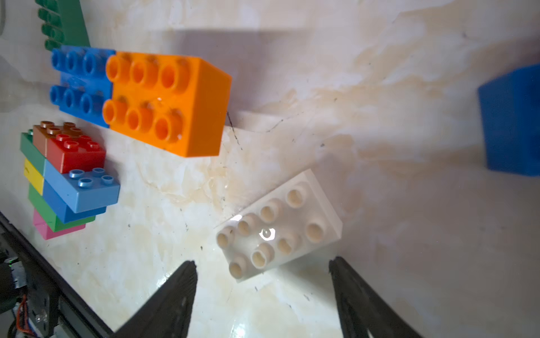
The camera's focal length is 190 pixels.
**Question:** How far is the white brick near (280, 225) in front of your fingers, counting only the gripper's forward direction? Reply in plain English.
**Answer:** The gripper's remaining advance to be level with the white brick near (280, 225) is 0.4 in.

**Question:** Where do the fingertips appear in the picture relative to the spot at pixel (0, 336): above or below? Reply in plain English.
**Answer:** The fingertips appear above the spot at pixel (0, 336) in the picture.

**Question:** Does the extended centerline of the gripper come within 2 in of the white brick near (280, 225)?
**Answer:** yes

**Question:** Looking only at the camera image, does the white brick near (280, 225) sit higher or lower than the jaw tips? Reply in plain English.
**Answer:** In the camera image, the white brick near (280, 225) appears higher than the jaw tips.

